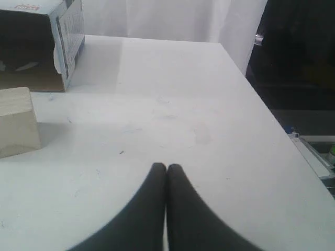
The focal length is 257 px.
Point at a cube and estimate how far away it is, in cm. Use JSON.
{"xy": [17, 123], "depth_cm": 30.7}
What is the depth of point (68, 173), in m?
0.31
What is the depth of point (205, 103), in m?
0.47
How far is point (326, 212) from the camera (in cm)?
30.4
